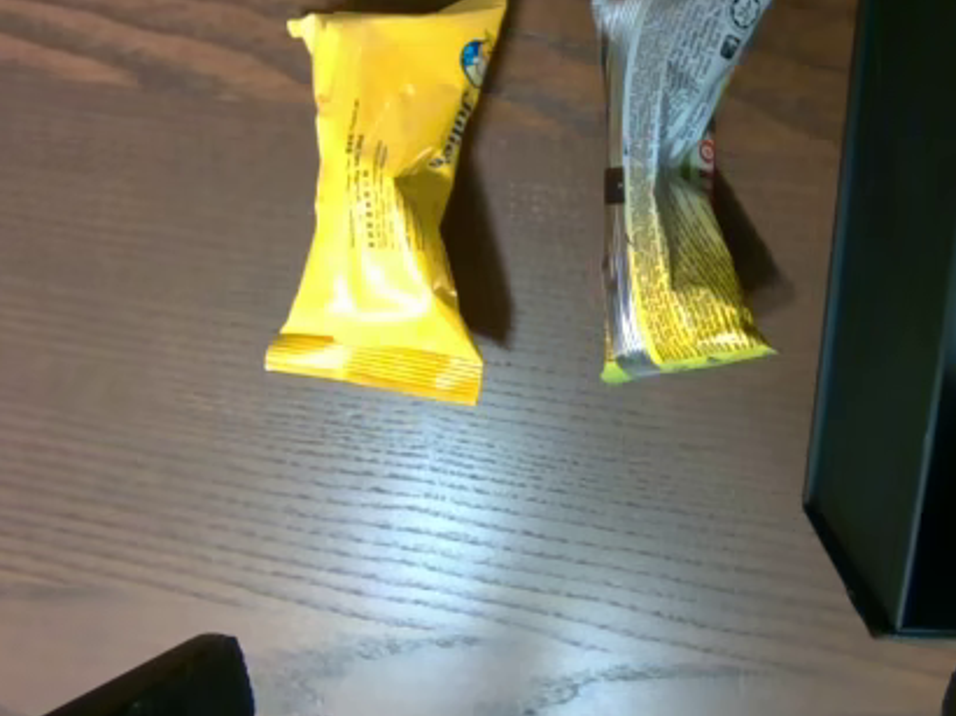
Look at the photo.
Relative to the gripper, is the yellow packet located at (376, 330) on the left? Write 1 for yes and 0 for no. 1
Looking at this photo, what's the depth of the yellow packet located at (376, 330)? 219 mm
